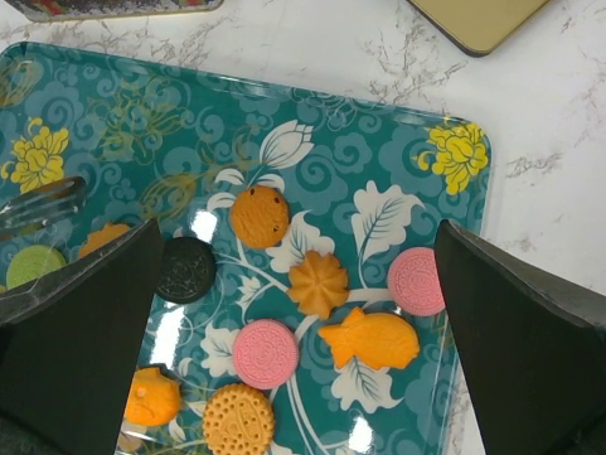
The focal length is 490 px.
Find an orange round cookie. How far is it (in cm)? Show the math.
Location: (237, 415)
Endpoints: (204, 413), (271, 435)
Span in pixels = √((271 − 204)² + (435 − 413)²) = 71 px
Real span ≈ 4.6 cm
Distance from the camera = focal length × real span / span in pixels = 490 × 4.6 / 71 = 31.7 cm
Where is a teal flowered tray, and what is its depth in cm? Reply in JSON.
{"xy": [165, 141], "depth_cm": 36.5}
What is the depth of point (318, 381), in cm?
32.5
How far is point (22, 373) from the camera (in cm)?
7.7
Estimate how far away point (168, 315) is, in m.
0.343
